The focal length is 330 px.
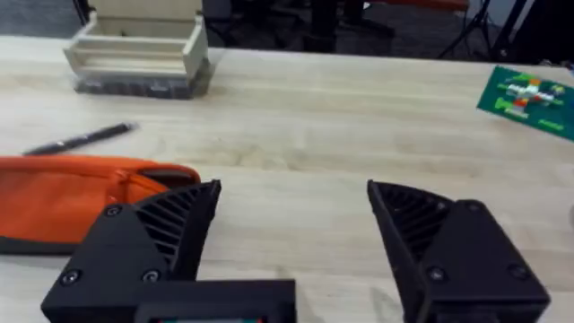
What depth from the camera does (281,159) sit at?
44.0 cm

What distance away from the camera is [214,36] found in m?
2.442

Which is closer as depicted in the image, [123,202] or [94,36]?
[123,202]

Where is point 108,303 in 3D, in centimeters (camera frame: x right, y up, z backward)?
(-5.4, -4.4, -9.7)

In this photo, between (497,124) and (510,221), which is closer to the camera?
(510,221)

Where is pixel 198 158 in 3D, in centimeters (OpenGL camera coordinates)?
(-12.3, -0.2, -43.6)

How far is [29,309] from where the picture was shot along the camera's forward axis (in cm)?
29.9

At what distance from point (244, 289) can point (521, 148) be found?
507 millimetres

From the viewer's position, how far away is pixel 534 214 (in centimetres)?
38.8

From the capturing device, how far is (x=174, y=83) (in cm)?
50.5

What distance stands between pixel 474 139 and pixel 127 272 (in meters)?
0.495

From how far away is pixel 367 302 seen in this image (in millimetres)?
313

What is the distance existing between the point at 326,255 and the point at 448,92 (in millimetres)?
382

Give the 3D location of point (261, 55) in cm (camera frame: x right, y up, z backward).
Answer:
(-5.7, 19.6, -63.3)

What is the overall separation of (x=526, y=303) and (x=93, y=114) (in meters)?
0.550

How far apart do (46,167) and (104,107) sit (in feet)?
0.779

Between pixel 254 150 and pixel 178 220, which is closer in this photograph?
pixel 178 220

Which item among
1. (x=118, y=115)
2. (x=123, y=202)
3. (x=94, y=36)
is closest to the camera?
(x=123, y=202)

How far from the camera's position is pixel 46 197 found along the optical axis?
0.984ft

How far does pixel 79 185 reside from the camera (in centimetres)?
29.9

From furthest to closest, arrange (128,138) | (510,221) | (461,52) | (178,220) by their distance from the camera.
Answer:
(461,52), (128,138), (510,221), (178,220)

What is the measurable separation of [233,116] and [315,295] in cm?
29.0

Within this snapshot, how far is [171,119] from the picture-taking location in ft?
1.607
